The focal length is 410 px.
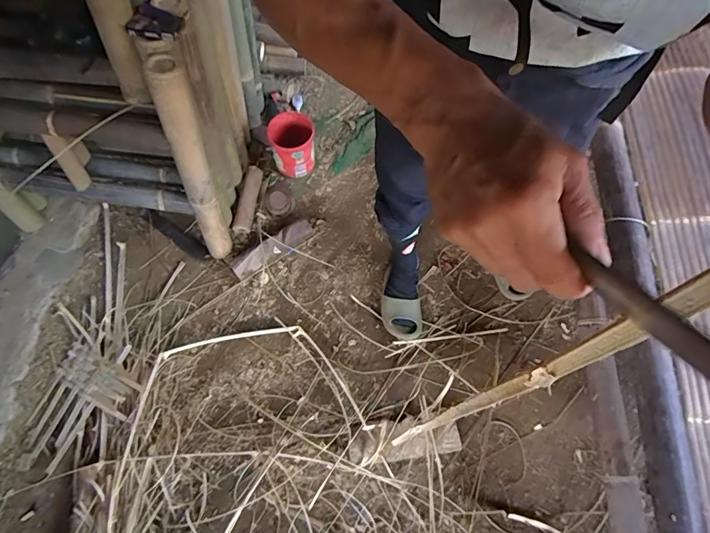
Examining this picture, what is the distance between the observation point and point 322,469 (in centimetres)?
107.4

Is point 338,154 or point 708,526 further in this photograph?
point 338,154

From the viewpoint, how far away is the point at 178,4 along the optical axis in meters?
0.835

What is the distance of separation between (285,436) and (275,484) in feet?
0.415

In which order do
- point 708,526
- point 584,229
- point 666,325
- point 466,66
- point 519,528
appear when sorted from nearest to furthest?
point 666,325 → point 584,229 → point 466,66 → point 708,526 → point 519,528

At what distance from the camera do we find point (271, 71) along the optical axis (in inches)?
58.62

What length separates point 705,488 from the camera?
0.765 metres

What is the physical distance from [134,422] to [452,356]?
34.93 inches

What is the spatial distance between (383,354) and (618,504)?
63.9 cm

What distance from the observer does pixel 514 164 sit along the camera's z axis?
0.718 ft

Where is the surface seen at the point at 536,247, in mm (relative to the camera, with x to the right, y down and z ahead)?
(94, -9, 220)

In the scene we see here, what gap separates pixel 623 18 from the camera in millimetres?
285

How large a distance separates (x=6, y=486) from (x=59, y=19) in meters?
1.136

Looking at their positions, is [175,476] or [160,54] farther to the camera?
[175,476]

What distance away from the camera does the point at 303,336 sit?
1.197 metres

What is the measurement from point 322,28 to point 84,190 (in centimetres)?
106.3

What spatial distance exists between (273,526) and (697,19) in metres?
1.209

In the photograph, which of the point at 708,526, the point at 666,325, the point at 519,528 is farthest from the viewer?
the point at 519,528

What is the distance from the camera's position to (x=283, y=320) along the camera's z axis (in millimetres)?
1213

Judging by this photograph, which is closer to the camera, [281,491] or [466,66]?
[466,66]

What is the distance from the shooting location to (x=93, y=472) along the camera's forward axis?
992mm

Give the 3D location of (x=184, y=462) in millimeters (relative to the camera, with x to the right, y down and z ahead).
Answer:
(-462, 531, 1072)

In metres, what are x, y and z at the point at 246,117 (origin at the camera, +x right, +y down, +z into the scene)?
(-0.354, -0.478, 1.332)
